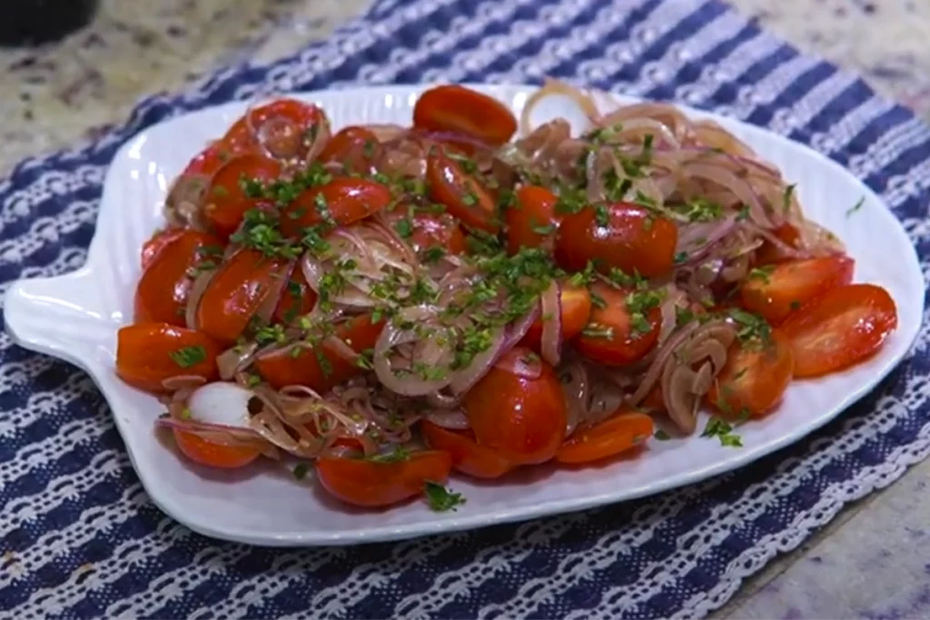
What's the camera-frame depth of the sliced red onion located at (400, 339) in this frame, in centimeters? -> 59.2 cm
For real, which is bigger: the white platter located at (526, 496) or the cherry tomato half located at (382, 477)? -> the white platter
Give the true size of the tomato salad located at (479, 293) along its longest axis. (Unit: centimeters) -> 22.8 cm
